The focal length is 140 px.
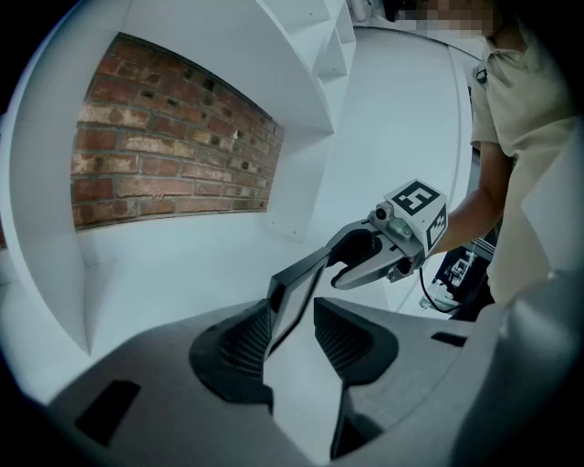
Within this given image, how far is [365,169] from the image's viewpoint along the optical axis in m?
0.53

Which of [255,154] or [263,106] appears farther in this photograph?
[255,154]

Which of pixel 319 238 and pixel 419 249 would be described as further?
pixel 319 238

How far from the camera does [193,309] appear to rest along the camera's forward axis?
19.0cm

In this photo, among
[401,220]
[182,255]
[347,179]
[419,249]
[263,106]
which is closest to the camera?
[419,249]

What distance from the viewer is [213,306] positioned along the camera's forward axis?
0.704ft

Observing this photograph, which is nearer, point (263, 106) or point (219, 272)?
point (219, 272)

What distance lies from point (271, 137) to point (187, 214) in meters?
0.57

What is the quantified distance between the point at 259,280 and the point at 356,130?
709mm

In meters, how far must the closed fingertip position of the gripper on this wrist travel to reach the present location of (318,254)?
0.04

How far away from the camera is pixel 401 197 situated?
17.0cm

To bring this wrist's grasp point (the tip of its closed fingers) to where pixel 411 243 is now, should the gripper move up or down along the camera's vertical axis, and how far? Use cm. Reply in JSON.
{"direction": "up", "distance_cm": 3.7}

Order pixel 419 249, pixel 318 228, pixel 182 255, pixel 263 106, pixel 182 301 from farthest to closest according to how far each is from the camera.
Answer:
1. pixel 318 228
2. pixel 263 106
3. pixel 182 255
4. pixel 182 301
5. pixel 419 249

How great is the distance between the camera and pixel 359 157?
0.53 metres

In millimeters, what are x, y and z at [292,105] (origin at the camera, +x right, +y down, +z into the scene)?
(-7, -442, 381)

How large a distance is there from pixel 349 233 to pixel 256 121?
0.66m

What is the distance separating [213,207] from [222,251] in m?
0.23

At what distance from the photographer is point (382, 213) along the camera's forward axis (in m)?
0.18

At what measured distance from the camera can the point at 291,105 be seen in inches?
15.03

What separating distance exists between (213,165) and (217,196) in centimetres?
12.6

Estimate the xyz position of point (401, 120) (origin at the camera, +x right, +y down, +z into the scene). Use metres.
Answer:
(0.549, -0.566, 0.477)

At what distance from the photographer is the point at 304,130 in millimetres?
575

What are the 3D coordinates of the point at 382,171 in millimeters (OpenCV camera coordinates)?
(390, -267, 519)

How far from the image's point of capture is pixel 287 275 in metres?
0.10

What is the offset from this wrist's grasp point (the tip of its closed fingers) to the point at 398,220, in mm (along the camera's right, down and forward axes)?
(140, -69, 58)

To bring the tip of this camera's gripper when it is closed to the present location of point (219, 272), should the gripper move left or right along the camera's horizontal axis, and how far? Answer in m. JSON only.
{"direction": "left", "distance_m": 0.191}

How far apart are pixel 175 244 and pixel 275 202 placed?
0.48 metres
